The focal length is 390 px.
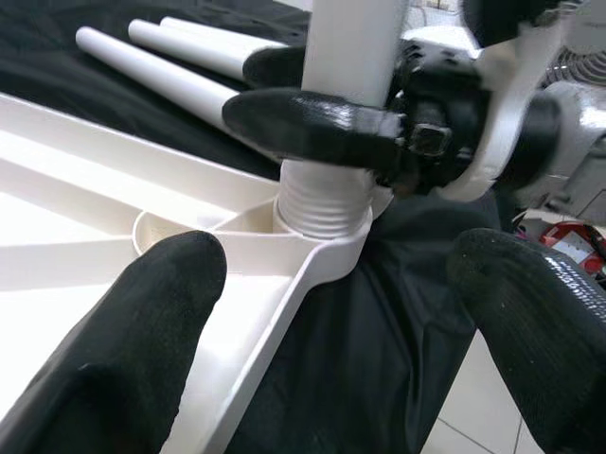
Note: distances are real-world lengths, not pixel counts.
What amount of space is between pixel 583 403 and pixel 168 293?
0.071 m

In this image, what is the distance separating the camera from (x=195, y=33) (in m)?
0.362

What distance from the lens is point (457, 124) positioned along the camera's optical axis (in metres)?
0.141

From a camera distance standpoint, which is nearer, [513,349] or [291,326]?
[513,349]

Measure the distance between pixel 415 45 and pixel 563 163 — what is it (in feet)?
0.256

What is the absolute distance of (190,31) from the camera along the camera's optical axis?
0.363 m

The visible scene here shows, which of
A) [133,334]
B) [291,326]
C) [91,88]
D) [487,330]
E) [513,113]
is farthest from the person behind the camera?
[91,88]

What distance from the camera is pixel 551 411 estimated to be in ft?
0.216

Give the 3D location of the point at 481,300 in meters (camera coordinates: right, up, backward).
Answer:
(0.039, -0.017, -0.086)

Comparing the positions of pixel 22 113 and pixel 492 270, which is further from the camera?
pixel 22 113

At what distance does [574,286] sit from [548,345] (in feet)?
0.037

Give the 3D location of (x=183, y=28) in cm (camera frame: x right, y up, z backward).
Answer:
(-12.1, 19.0, -36.8)

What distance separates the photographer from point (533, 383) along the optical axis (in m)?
0.070

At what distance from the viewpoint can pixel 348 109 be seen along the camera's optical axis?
131 millimetres

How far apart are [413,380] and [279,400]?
68 millimetres

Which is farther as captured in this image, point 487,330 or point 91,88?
point 91,88

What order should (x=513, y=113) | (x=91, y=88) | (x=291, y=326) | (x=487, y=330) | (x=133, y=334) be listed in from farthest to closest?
(x=91, y=88)
(x=291, y=326)
(x=513, y=113)
(x=487, y=330)
(x=133, y=334)

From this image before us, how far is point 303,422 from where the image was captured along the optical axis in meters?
0.172

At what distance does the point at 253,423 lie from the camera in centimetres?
17.0

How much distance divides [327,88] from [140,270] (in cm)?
9.9

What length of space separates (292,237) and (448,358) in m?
0.107

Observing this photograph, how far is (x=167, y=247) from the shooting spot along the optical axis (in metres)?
0.082

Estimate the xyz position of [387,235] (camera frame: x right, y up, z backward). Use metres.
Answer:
(0.053, -0.007, -0.257)
